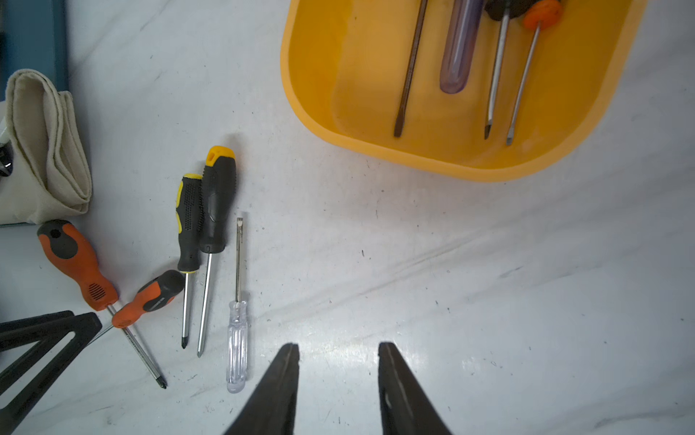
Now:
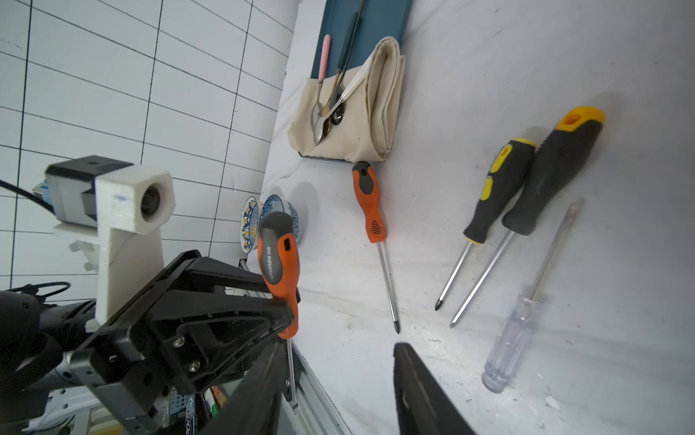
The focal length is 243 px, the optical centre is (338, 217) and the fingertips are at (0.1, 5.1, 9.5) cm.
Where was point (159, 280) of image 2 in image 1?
out of view
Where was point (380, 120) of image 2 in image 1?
[55, 168]
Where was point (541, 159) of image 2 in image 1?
[204, 190]
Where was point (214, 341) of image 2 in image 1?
out of view
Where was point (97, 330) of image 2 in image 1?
out of view
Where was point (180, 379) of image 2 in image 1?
out of view
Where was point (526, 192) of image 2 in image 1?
[205, 218]
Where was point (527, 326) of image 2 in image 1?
[241, 324]
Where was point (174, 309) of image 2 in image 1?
out of view
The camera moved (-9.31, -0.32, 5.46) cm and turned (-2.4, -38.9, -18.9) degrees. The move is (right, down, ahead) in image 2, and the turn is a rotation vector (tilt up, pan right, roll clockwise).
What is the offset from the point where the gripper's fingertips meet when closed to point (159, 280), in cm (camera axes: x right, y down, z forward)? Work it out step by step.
In image 1: out of view, so can't triangulate
Depth by eye ≈ 16.0 cm
Right of the camera ≈ -11.8 cm
Down from the camera ≈ 3.9 cm
From the fingertips = (right, down, depth) - fingertips = (-11.8, 3.9, 16.0) - (0.1, 5.1, 9.5) = (-11.9, -1.2, 6.5) cm
Between the fingers? no
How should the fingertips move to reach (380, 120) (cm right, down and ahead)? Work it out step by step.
In image 1: (55, 168)
Lens distortion: small
Without the rotation = (55, 168) rotated by (2.4, 38.9, 18.9) degrees = (310, 136)
Parallax in x = 310 - 380 = -70 px
Pixels from centre = 310 - 338 = -28 px
Depth = (focal length · move right - pixels from centre · move ahead) / parallax = (243 · (-9.31) - (-28) · 5.46) / (-70) = (-2262.33 - (-152.88)) / (-70) = -2109.45 / (-70) = 30.1 cm
Right of the camera ≈ 5.3 cm
Down from the camera ≈ -11.2 cm
From the fingertips = (right, down, depth) - fingertips = (5.3, -11.2, 30.1) - (0.1, 5.1, 9.5) = (5.2, -16.3, 20.6) cm
Between the fingers? no
